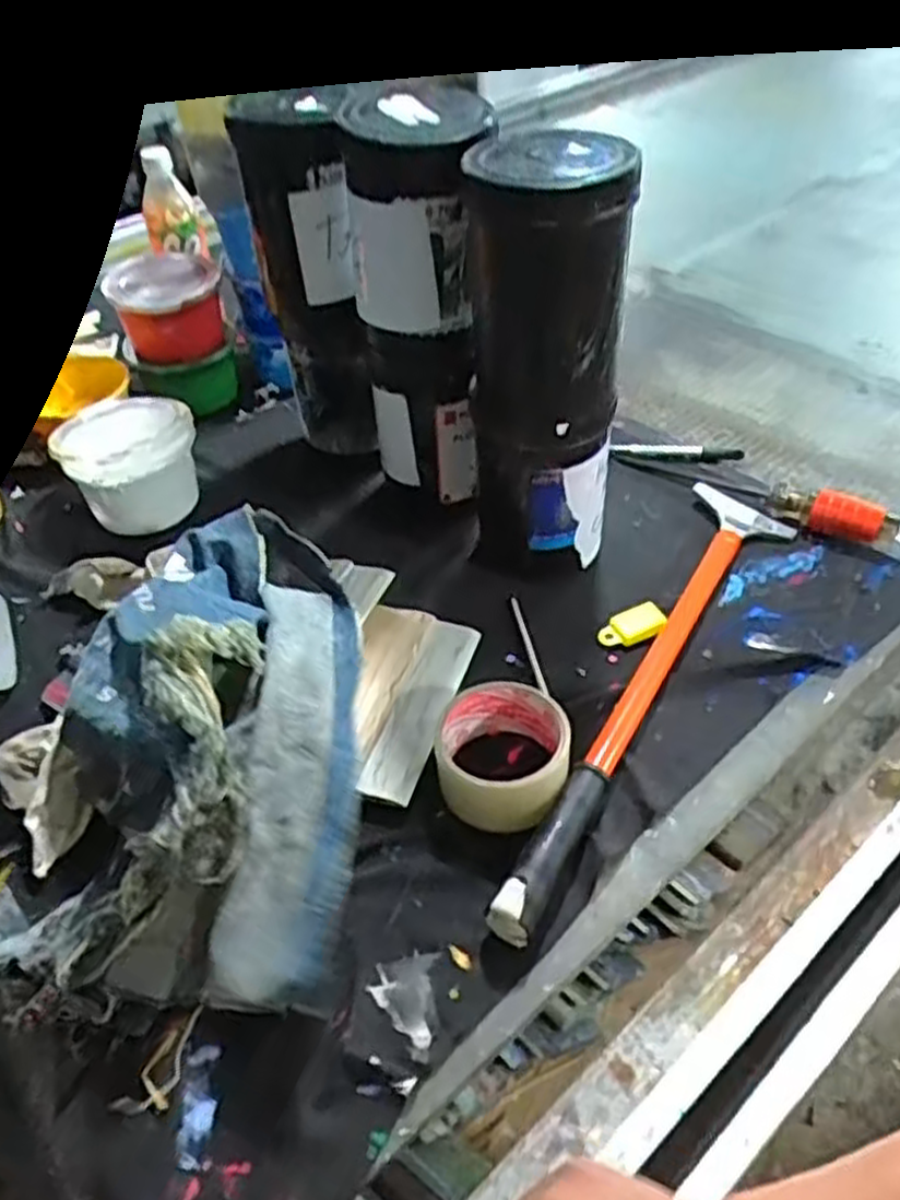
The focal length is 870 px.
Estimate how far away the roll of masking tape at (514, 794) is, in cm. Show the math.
Endpoints: (501, 681), (501, 834)
Real size ≈ 10.2 cm
Apparent size = 834 - 681 = 153 px
Depth = focal length × real size / apparent size = 870 × 10.2 / 153 = 58.0 cm
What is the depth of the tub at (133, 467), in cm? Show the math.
Endpoints: (47, 451), (193, 451)
Real size ≈ 13.8 cm
Apparent size = 193 - 47 = 146 px
Depth = focal length × real size / apparent size = 870 × 13.8 / 146 = 82.2 cm
